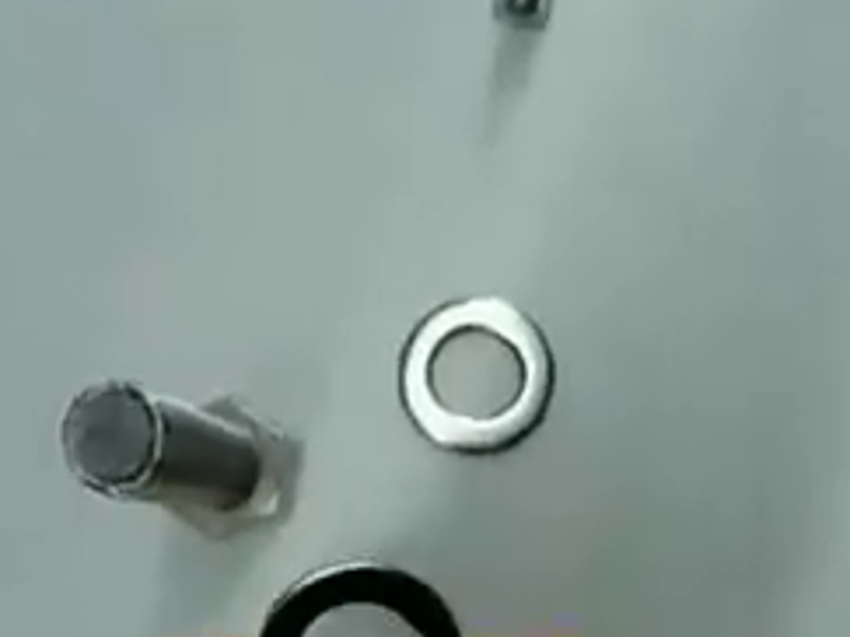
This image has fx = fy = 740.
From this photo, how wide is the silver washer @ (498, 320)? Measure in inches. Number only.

1.4

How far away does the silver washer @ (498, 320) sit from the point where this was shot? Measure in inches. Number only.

7.0

